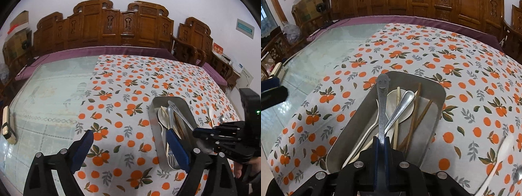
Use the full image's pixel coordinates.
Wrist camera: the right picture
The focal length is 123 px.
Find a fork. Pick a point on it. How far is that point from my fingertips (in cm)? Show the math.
Where the fingertips would meet: at (381, 144), depth ≈ 12.9 cm
Fork: at (401, 105), depth ≈ 20.3 cm
Ahead = object depth - fingertip depth = 20.3 - 12.9 = 7.4 cm
Right of the fingertips ≈ 3.4 cm
Down from the fingertips ≈ -4.4 cm
Distance = √(ahead² + right² + down²) = √(7.4² + 3.4² + (-4.4)²) = 9.3 cm
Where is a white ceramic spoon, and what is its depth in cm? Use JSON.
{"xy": [393, 98], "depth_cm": 22.4}
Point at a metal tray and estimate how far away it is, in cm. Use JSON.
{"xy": [440, 93], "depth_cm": 19.6}
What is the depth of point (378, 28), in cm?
51.4
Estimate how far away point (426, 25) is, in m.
0.718
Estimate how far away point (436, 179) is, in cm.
6.4
